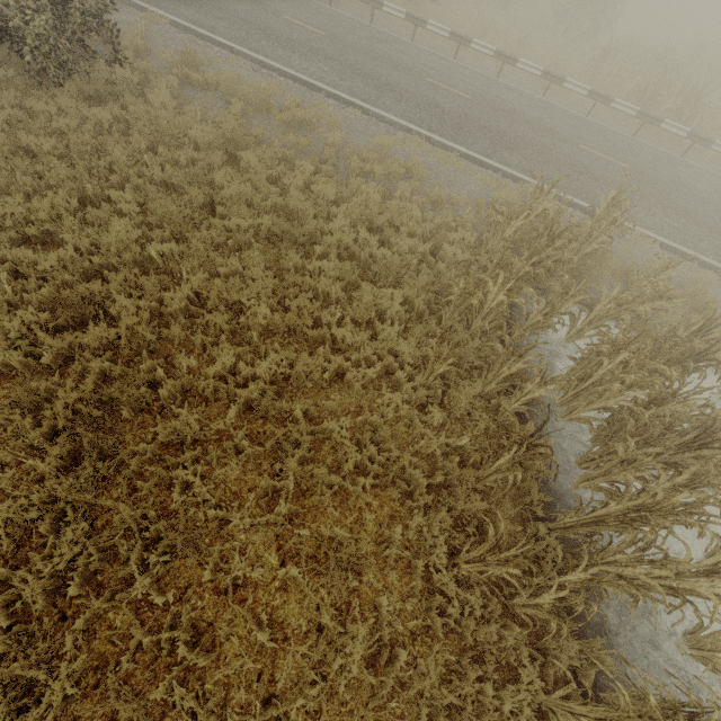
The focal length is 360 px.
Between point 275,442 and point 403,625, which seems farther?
point 275,442

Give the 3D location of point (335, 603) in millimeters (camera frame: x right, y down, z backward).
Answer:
(-294, 2817, -4184)

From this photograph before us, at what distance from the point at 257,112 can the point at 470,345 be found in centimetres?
860

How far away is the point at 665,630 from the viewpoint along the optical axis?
491 centimetres

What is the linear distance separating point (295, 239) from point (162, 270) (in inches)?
95.3

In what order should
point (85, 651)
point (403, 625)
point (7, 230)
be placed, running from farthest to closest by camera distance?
point (7, 230) > point (403, 625) > point (85, 651)

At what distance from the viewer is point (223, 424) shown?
5.06 m

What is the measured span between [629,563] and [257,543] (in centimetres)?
434

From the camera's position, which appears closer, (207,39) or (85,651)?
(85,651)

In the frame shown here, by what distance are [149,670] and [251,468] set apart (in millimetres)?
2152

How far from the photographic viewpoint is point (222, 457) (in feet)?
15.8

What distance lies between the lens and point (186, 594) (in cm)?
396

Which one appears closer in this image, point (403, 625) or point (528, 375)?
point (403, 625)

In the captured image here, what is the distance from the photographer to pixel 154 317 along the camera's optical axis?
5762 mm

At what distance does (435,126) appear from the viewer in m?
11.0

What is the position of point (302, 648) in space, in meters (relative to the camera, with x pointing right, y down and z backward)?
(-0.58, 2.86, -3.58)

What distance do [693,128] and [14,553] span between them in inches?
927

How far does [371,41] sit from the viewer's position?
13820 mm

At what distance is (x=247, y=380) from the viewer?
17.7 ft

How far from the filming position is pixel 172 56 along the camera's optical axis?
33.9 feet

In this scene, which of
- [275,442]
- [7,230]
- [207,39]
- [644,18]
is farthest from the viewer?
[644,18]

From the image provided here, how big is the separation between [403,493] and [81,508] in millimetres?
3810

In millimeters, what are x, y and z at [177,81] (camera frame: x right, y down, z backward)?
(-4590, -6991, -9039)
